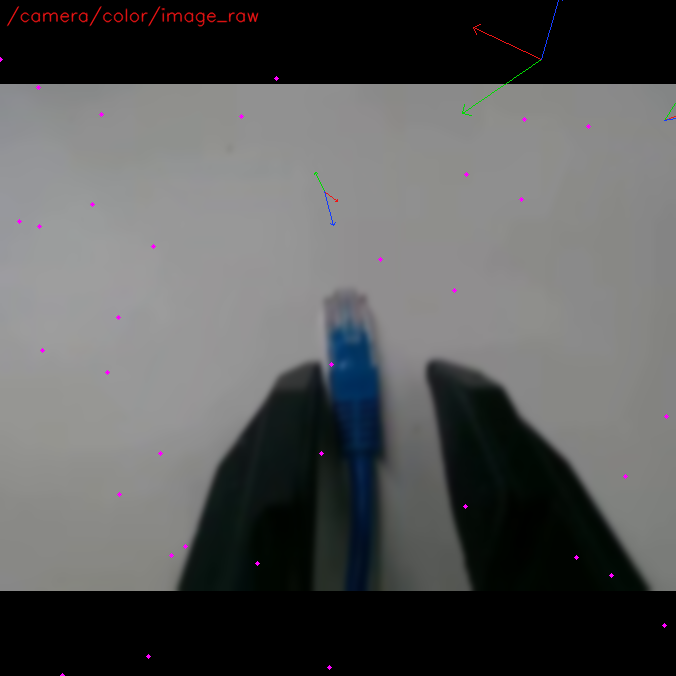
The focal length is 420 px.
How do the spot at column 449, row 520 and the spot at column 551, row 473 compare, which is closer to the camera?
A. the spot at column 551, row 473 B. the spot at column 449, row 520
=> A. the spot at column 551, row 473
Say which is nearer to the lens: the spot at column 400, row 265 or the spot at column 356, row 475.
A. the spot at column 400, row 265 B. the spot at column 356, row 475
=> B. the spot at column 356, row 475
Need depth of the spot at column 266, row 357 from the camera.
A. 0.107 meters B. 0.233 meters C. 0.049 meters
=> A. 0.107 meters
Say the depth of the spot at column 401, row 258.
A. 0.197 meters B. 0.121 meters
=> B. 0.121 meters
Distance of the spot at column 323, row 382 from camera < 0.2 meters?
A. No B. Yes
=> B. Yes
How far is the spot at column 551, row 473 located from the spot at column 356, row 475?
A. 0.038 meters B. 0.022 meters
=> A. 0.038 meters
